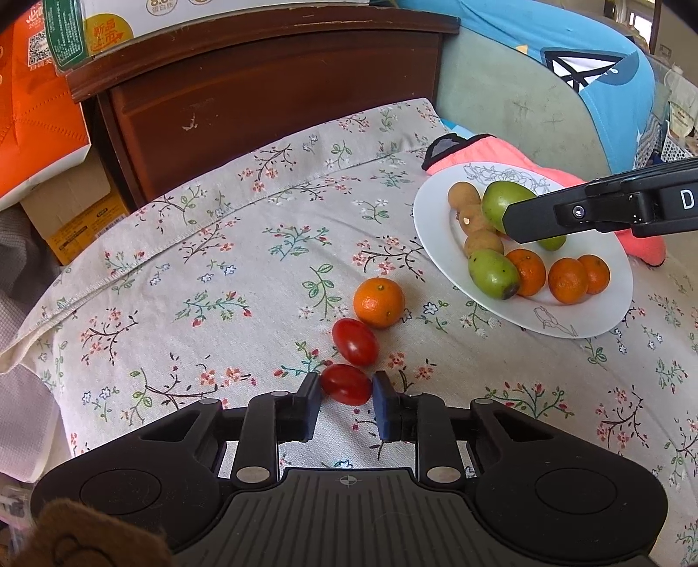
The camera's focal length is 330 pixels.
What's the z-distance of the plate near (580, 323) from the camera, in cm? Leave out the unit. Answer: 18.1
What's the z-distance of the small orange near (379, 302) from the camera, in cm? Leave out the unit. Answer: 18.3
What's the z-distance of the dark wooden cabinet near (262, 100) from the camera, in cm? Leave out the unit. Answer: 27.5
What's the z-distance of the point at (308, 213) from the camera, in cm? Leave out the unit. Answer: 27.0
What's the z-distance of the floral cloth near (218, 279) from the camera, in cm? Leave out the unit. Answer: 22.4
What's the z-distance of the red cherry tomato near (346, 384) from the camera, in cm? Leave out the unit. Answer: 15.6
